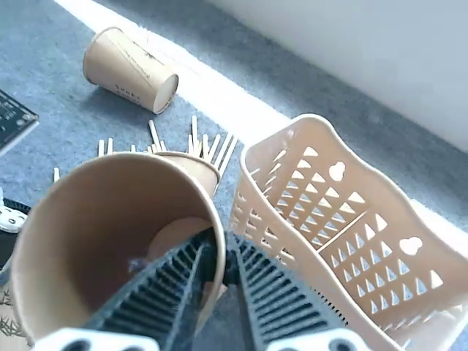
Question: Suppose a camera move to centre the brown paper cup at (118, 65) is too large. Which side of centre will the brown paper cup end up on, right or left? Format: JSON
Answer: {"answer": "right"}

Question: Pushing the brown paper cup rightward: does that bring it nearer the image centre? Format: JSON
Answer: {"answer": "yes"}

